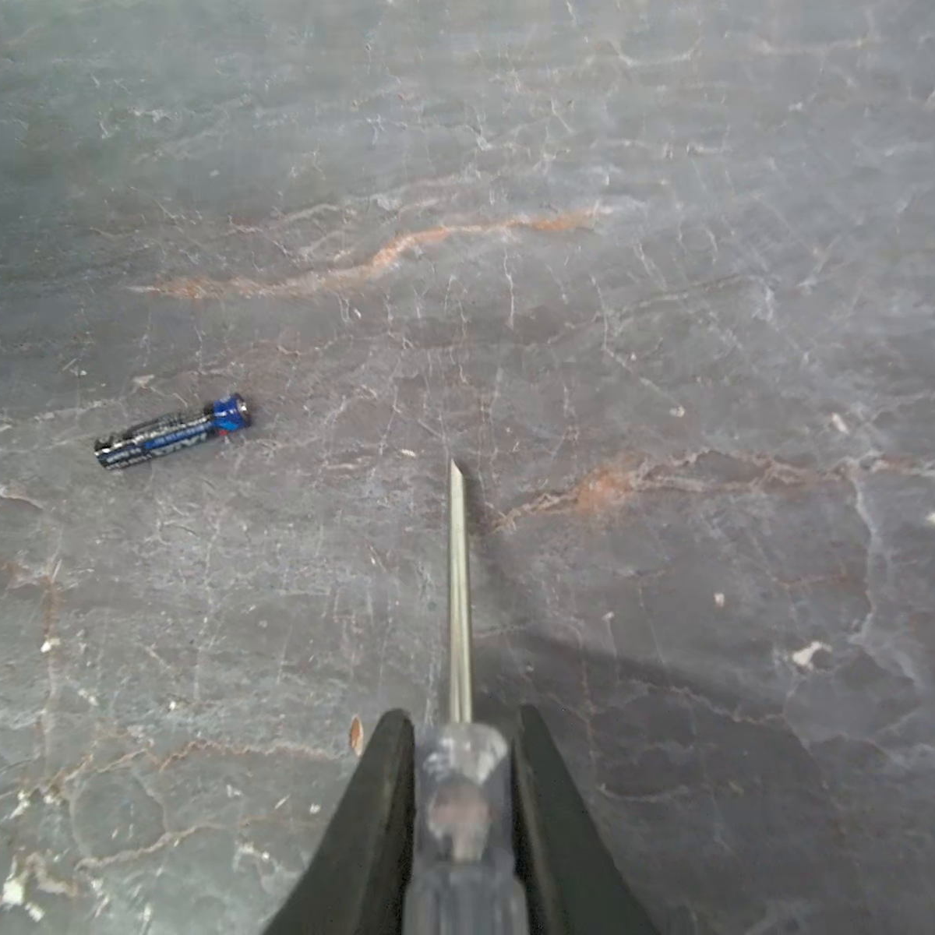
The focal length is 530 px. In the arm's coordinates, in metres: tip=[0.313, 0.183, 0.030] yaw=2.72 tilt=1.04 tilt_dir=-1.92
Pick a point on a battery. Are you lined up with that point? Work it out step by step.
Battery: pixel (188, 426)
Spot straight below the gripper: (457, 746)
Error right in the picture ≈ -0.081 m
Error up in the picture ≈ 0.080 m
Picture right, in the arm's axes = (cos(yaw), sin(yaw)) = (cos(2.72), sin(2.72)) = (-0.912, 0.409)
Picture up, in the arm's axes = (-sin(yaw), cos(yaw)) = (-0.409, -0.912)
Move = error right · picture right + error up · picture up = -0.081 · (-0.912, 0.409) + 0.080 · (-0.409, -0.912) = (0.041, -0.106) m
Target = tip + move = (0.313, 0.183) + (0.041, -0.106) = (0.354, 0.077) m
Length of the move = √(0.041² + (-0.106)²) = 0.114 m
Lined up (within 0.02 m)? 0.114 ≥ 0.02, so no
